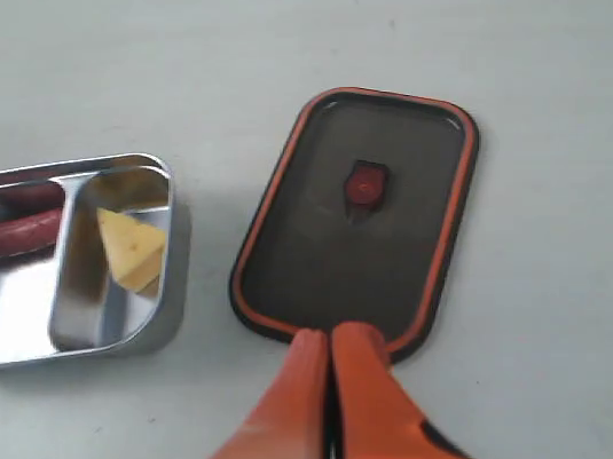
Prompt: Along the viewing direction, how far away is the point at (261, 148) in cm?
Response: 49.2

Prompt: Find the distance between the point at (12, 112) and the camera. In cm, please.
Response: 57.0

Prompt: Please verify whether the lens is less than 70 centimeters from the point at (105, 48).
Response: yes

